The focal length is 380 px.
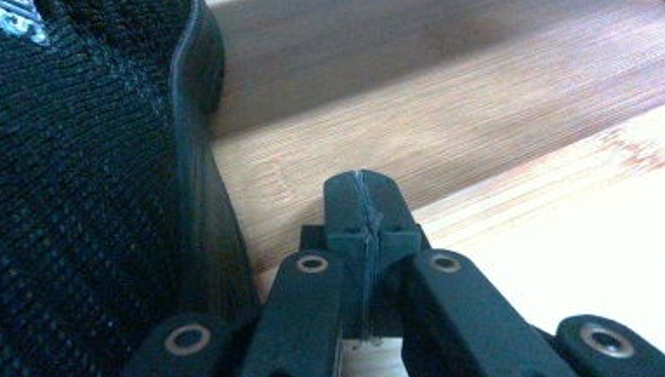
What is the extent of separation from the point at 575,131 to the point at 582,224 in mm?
38

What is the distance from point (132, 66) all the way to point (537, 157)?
0.125 metres

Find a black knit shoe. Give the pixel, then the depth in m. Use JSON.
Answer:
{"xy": [66, 174], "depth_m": 0.051}

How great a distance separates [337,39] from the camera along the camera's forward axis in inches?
6.78

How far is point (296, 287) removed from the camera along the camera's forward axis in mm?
64

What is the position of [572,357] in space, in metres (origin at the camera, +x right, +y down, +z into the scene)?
(0.033, 0.023, 0.053)

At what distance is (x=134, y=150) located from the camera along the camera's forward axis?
0.067 metres

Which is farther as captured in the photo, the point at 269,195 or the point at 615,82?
the point at 615,82

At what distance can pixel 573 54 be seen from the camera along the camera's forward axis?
160 millimetres

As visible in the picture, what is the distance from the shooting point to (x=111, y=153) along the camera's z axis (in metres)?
0.061

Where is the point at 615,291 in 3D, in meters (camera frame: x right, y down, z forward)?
(0.080, 0.029, 0.108)

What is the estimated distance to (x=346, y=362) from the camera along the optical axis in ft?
0.285

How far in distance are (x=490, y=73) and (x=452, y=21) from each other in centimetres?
3.8

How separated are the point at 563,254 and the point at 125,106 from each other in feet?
0.400

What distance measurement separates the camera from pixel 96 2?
0.076 m

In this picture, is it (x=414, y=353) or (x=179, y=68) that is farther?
(x=179, y=68)

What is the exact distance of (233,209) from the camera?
12.2 cm

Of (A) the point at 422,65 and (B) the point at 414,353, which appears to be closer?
(B) the point at 414,353
